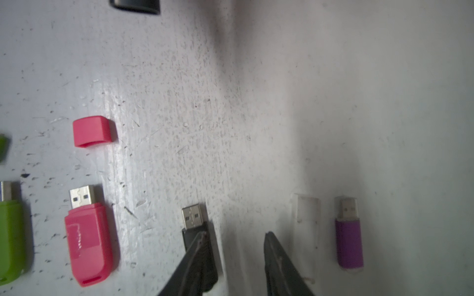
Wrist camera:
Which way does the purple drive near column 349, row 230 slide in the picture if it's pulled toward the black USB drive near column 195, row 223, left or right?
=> left
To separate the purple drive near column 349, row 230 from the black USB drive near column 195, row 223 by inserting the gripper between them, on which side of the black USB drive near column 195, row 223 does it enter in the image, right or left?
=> right
